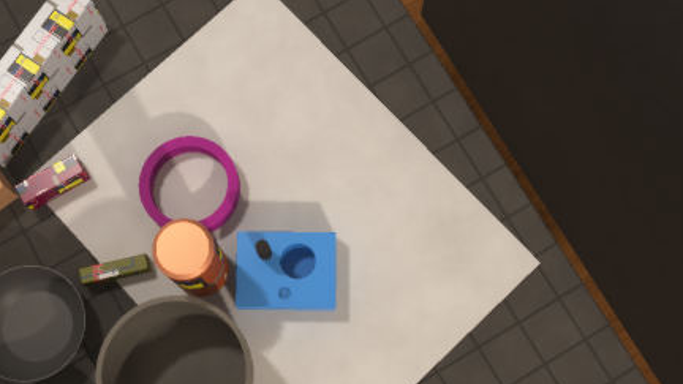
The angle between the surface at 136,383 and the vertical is 90°.
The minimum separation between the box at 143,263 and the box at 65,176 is 7.8 cm.
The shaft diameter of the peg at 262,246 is 1.3 cm.
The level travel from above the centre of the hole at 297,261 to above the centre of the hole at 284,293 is 3.3 cm.
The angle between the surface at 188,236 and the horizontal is 0°.
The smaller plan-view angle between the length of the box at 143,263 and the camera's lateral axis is 13°.
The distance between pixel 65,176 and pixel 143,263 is 11.2 cm.
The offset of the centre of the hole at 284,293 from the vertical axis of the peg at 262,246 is 4.2 cm.
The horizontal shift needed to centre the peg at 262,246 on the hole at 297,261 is 3.2 cm.
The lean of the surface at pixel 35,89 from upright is 1°.
